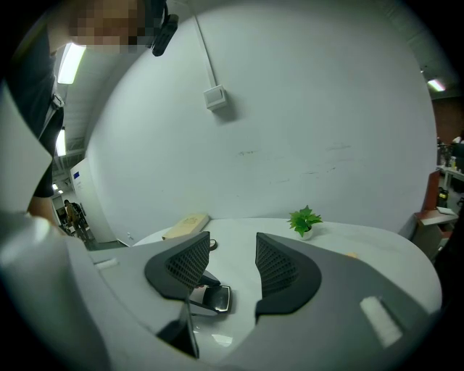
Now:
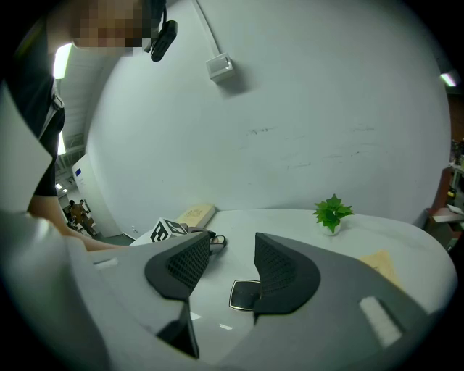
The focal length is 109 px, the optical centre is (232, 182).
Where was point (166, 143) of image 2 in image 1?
[167, 158]
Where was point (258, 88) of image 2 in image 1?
[246, 117]
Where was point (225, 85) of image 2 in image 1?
[219, 113]
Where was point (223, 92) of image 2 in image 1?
[218, 119]
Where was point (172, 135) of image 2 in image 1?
[173, 152]
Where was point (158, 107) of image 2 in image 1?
[161, 126]
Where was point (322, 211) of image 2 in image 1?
[295, 219]
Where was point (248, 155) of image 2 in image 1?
[237, 172]
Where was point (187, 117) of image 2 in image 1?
[187, 137]
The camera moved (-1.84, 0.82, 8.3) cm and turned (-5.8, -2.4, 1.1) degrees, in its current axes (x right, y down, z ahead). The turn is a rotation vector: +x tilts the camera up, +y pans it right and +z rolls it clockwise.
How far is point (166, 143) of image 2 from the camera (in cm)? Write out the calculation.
Same point in image 1: (167, 158)
Lens distortion: too large to triangulate
Depth by eye ≈ 48.5 cm
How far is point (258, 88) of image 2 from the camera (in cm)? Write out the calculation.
Same point in image 1: (246, 117)
Lens distortion: too large to triangulate
Depth by eye ≈ 30.1 cm
